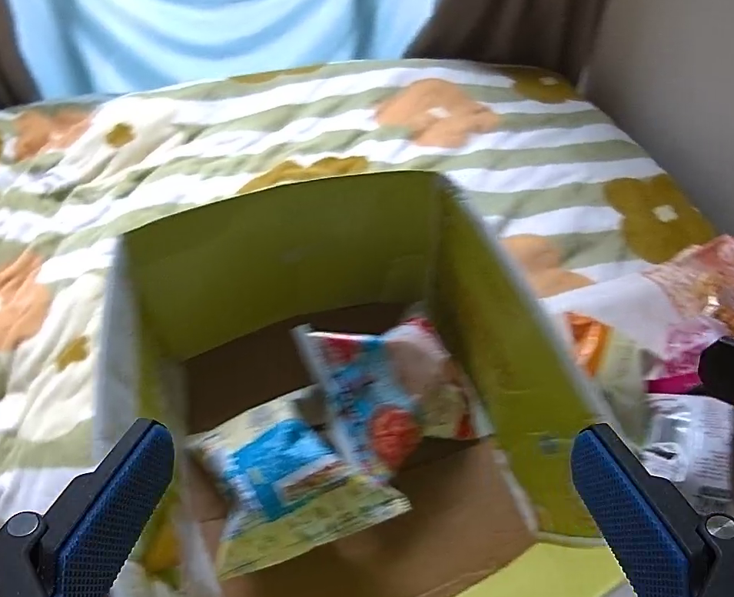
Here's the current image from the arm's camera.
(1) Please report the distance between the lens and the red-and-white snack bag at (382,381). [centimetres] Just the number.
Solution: 29.9
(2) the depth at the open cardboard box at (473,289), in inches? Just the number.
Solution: 13.2
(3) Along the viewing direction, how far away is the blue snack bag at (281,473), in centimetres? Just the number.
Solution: 24.4
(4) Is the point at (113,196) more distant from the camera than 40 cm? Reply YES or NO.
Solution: YES
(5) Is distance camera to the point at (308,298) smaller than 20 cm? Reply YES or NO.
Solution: NO
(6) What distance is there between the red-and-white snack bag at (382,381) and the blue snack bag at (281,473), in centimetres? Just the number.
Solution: 9.0
